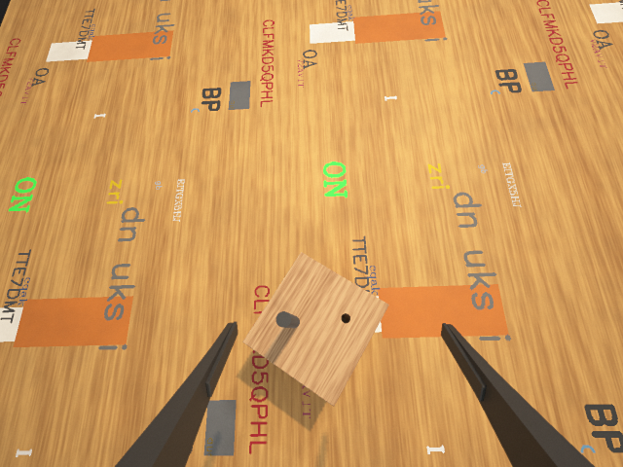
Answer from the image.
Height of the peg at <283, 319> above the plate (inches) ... 2 inches
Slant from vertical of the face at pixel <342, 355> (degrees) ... 90°
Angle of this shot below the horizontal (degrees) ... 72°
